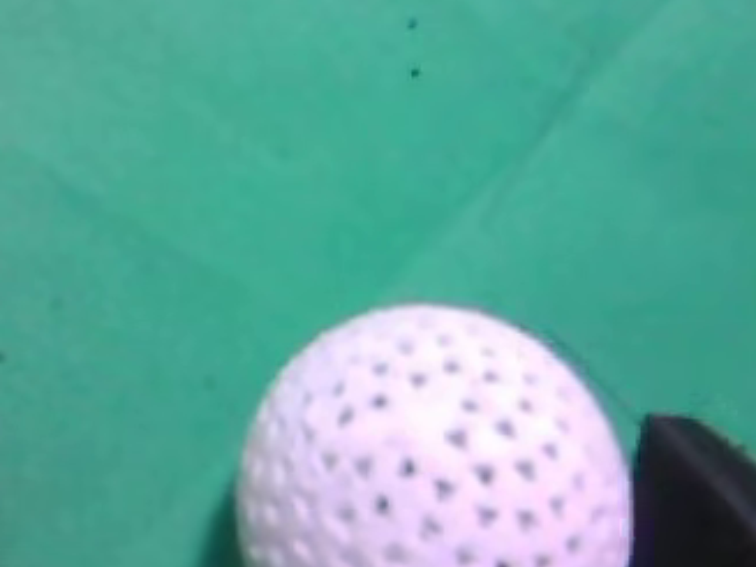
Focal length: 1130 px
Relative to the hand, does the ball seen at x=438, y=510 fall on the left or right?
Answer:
Right
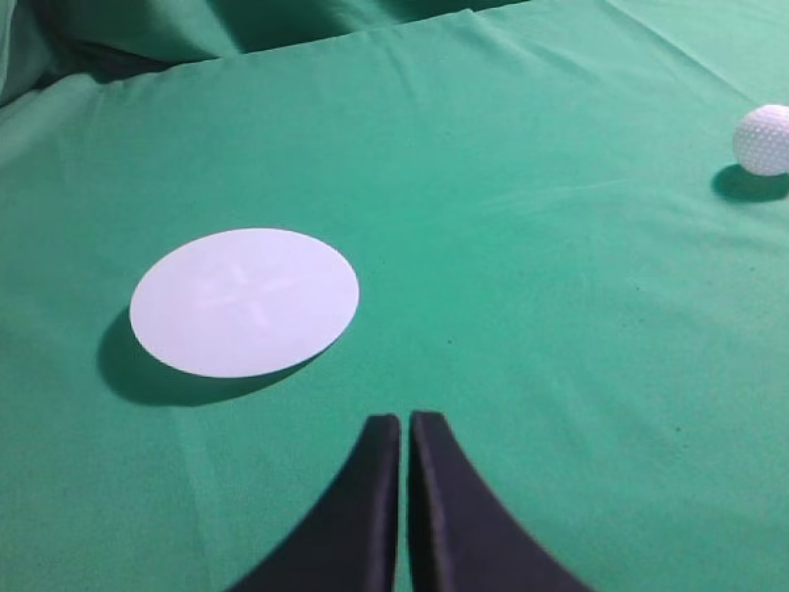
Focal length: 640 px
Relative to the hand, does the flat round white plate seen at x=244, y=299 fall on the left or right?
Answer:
Left
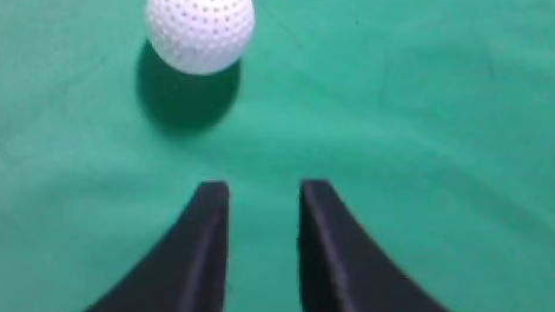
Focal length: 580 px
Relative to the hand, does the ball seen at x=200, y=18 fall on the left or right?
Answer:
Left
